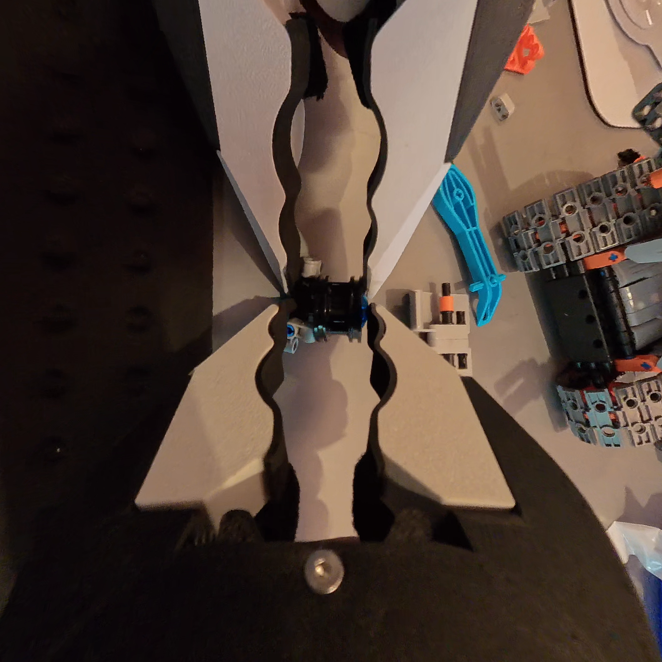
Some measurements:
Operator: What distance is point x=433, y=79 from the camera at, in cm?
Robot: Roughly 9.4cm
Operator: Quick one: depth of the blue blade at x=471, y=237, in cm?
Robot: Roughly 20.1cm
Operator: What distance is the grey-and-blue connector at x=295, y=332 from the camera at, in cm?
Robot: Roughly 14.6cm
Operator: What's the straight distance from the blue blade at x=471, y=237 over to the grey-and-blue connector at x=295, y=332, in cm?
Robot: Roughly 12.6cm
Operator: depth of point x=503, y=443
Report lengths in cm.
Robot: Roughly 7.4cm
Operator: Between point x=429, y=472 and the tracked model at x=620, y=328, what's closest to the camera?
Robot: Point x=429, y=472
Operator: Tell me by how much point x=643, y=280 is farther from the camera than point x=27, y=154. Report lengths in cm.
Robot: Roughly 8.8cm
